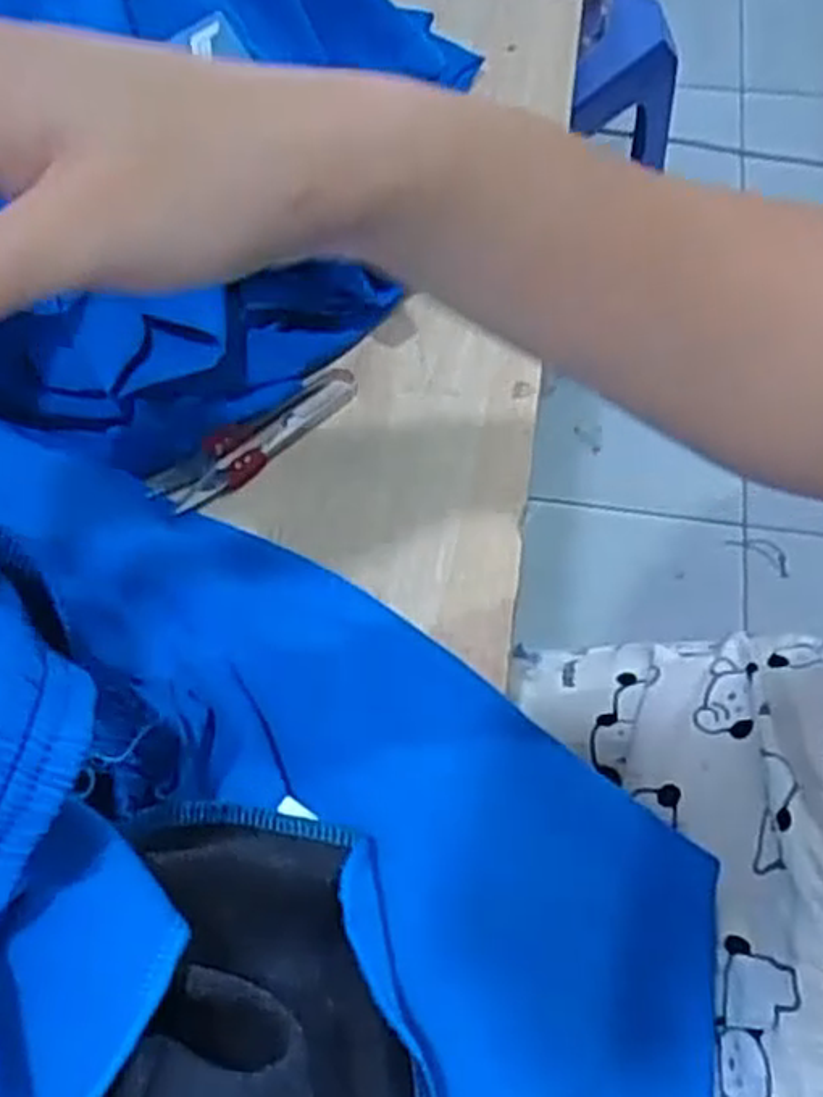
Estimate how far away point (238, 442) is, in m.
0.461
